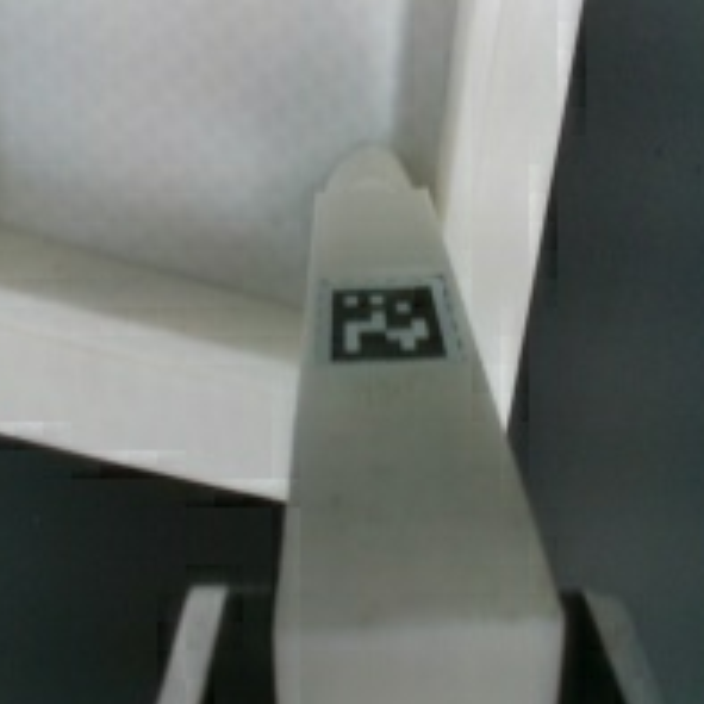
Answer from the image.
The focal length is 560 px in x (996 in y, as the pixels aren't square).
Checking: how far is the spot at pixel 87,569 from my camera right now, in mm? Close to 217 mm.
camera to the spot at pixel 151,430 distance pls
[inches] The spot at pixel 151,430 sits about 6.8 in away.
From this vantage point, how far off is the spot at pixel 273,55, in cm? 17.6 cm or so.
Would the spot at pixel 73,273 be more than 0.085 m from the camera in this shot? Yes.
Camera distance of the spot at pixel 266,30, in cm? Somewhere near 17.5 cm.
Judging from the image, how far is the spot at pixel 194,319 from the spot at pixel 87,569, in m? Estimated: 0.083 m.
